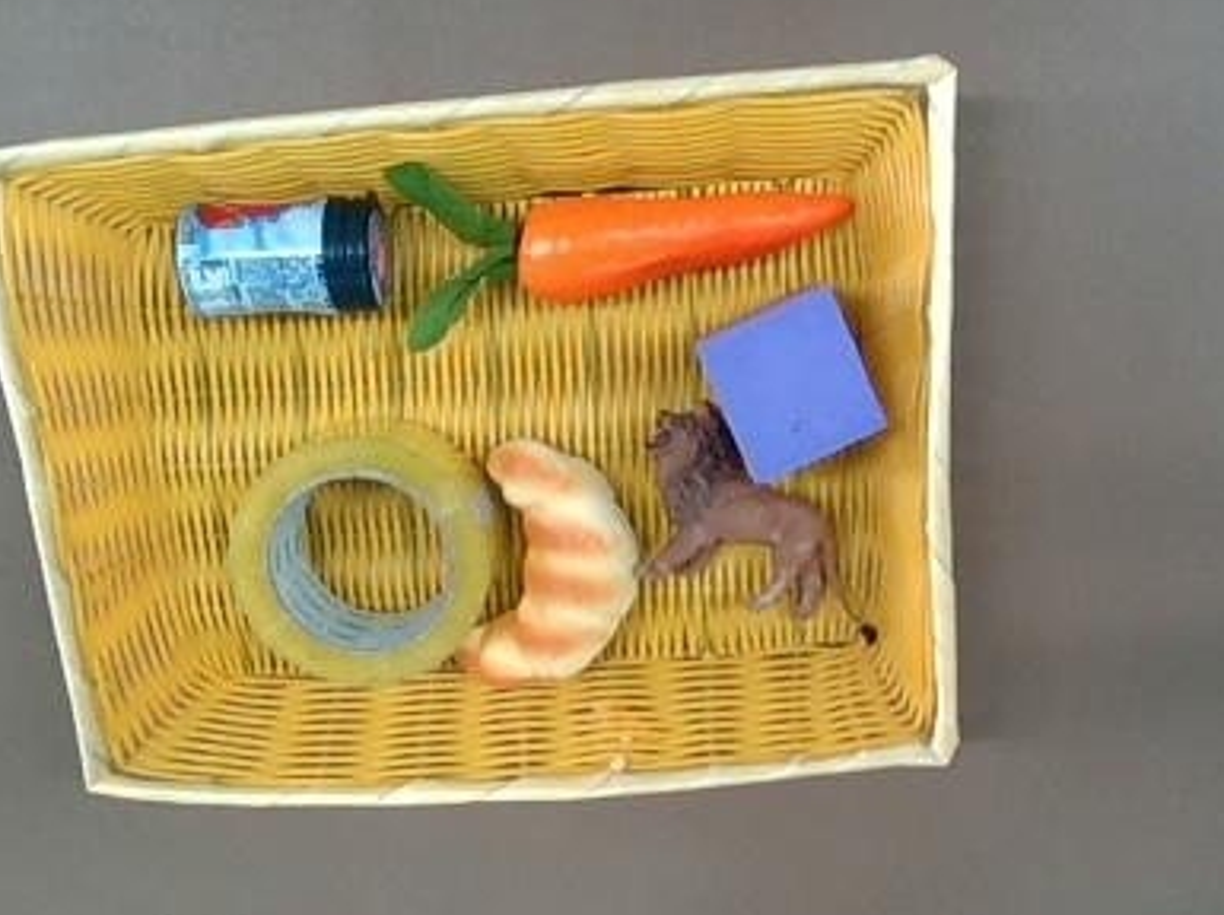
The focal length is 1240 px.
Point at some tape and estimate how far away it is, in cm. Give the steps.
Position in the image: (341, 643)
Edge pixels: (230, 551), (491, 551)
Size in the image = 491 - 230 = 261 px
True size ~ 11.2 cm
Distance from the camera = focal length * true size / size in the image = 1240 * 11.2 / 261 = 53.2 cm
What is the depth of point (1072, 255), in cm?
54.5
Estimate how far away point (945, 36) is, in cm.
52.6
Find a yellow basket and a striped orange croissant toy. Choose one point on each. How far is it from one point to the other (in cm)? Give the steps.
Yellow basket: at (157, 411), depth ~ 56.5 cm
Striped orange croissant toy: at (580, 586), depth ~ 54.3 cm
Gap in the image plane ~ 21.2 cm
Depth gap = 56.5 - 54.3 = 2.2 cm
Straight-line distance = sqrt(gap in the image plane**2 + depth gap**2) = sqrt(21.2**2 + 2.2**2) = 21.3 cm
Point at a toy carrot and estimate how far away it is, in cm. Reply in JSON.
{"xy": [580, 246], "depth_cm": 51.2}
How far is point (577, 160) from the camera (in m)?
0.509
